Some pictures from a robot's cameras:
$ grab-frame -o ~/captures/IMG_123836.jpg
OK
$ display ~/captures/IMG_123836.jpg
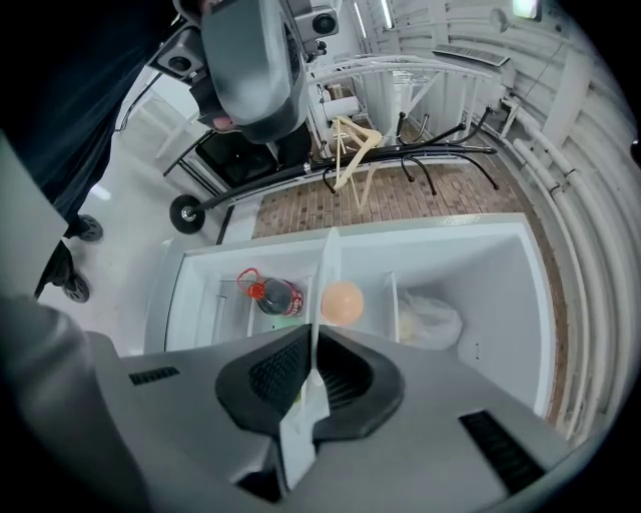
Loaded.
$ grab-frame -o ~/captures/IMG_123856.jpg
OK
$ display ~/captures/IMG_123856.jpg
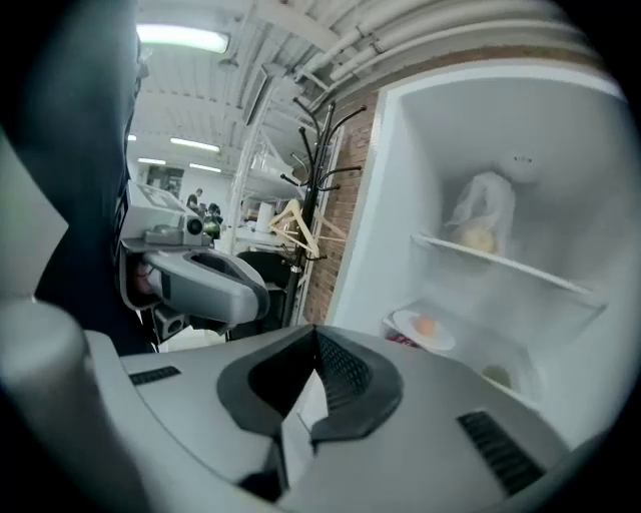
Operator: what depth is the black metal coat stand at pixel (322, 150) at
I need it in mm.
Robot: 551 millimeters
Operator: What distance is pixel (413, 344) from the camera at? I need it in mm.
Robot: 331 millimeters
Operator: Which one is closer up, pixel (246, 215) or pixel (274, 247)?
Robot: pixel (274, 247)
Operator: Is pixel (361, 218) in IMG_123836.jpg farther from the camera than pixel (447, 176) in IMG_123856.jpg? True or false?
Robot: true
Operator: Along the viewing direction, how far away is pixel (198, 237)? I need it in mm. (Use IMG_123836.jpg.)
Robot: 995 millimeters
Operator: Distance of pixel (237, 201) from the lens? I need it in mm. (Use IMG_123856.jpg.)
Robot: 771 millimeters
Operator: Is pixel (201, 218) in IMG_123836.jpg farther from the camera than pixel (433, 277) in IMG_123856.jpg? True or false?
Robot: true
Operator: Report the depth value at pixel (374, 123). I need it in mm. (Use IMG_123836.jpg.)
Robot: 1086 millimeters
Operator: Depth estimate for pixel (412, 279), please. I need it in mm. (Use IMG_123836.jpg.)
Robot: 380 millimeters
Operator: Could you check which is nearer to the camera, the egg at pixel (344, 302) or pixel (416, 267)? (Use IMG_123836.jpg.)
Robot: the egg at pixel (344, 302)
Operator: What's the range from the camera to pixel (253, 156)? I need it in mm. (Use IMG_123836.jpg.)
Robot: 805 millimeters
